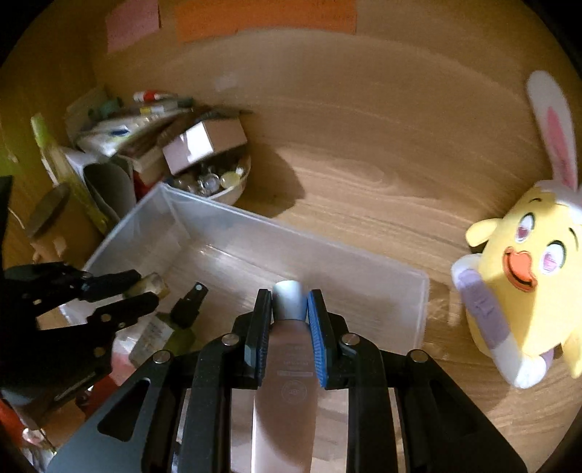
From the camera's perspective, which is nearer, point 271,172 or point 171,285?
point 171,285

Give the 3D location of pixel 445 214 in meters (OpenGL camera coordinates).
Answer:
(0.191, 0.034, -0.220)

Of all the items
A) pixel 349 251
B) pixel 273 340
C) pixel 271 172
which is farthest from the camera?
pixel 271 172

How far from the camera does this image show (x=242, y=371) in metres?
0.06

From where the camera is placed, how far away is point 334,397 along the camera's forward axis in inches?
5.63

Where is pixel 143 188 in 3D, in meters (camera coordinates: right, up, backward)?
(-0.179, 0.067, -0.234)

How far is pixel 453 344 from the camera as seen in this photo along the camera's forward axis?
6.56 inches

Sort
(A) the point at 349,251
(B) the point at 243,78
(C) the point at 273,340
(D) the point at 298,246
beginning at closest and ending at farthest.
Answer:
1. (C) the point at 273,340
2. (A) the point at 349,251
3. (D) the point at 298,246
4. (B) the point at 243,78

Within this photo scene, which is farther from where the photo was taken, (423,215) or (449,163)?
(423,215)

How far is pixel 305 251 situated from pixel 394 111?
6.16 inches

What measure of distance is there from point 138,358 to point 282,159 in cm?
25.6

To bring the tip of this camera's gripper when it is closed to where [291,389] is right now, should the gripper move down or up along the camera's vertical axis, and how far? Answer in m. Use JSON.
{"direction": "down", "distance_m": 0.024}

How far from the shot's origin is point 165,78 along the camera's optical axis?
21.2cm

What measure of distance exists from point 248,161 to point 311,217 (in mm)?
102

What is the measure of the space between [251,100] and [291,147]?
0.239ft

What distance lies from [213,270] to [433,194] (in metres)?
0.26

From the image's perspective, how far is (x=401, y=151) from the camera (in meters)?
0.20

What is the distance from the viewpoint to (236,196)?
0.25m

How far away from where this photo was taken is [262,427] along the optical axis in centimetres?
7.1

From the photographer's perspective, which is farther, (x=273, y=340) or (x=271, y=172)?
(x=271, y=172)

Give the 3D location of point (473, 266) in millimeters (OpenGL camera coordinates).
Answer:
(185, -24, -165)

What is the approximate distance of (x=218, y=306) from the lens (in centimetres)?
20.3

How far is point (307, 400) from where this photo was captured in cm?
7.7

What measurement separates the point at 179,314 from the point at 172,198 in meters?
0.12

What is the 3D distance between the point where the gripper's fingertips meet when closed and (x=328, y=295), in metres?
0.09

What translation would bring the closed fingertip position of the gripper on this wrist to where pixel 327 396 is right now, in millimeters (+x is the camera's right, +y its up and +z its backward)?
(31, -84, -14)

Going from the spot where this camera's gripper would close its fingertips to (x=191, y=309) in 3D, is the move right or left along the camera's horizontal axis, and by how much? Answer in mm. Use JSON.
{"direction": "left", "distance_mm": 81}
